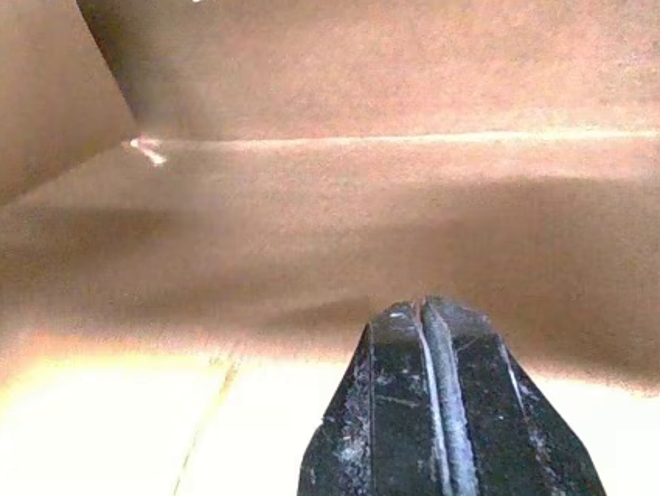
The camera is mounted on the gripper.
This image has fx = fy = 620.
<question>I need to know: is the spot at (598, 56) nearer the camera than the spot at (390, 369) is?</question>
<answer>no</answer>
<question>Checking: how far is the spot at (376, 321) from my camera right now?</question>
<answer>Maybe 0.088 m.</answer>
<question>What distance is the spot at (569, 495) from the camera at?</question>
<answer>Roughly 0.060 m.</answer>
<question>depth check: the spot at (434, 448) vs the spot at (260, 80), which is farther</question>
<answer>The spot at (260, 80), by depth.</answer>
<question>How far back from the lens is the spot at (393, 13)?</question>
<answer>I'd estimate 0.272 m.</answer>
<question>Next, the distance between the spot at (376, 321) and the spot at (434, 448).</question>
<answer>Close to 0.026 m.</answer>
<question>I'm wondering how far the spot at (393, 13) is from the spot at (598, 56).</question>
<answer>The distance is about 0.091 m.</answer>
